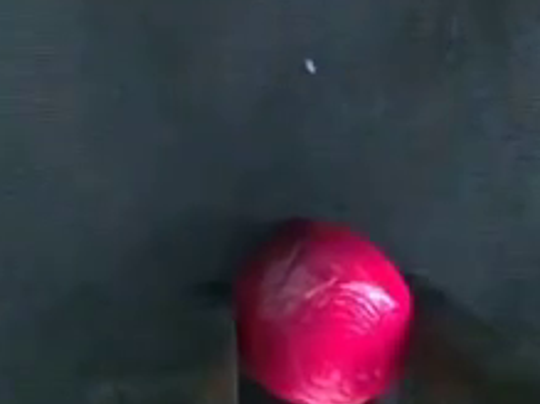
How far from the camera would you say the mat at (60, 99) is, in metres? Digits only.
0.108
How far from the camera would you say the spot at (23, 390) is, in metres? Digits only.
0.119
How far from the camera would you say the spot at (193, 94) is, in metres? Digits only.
0.105
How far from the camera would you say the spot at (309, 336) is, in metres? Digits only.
0.094
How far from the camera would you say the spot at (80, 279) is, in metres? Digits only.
0.114
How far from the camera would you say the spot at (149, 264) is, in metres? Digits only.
0.111
